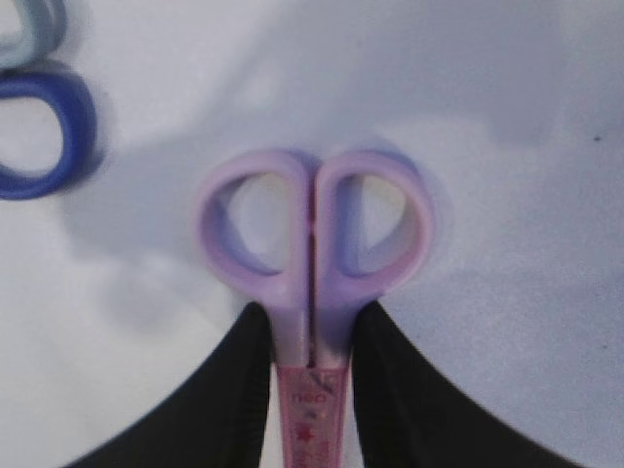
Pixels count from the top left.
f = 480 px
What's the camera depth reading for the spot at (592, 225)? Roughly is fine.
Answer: I'd estimate 106 mm.
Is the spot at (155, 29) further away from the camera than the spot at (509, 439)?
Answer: Yes
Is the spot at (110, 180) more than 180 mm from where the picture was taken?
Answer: No
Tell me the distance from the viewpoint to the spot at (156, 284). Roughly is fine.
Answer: 118 mm.
